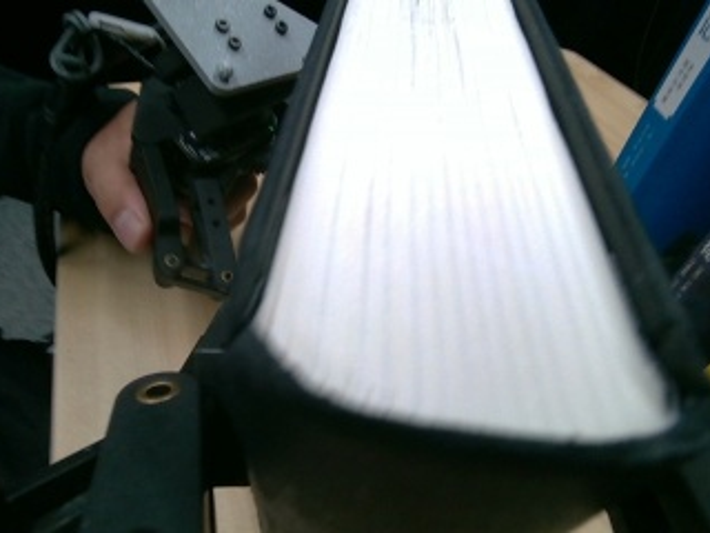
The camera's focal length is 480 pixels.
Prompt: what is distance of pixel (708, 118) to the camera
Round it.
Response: roughly 24 cm

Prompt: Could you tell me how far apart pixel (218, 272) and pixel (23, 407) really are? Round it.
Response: roughly 20 cm

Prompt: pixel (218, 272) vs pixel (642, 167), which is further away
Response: pixel (642, 167)

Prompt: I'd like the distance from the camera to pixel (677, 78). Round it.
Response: roughly 25 cm

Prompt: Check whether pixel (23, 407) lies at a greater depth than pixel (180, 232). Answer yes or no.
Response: yes

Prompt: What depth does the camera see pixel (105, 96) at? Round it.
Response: roughly 24 cm

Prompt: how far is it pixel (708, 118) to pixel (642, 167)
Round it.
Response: roughly 4 cm

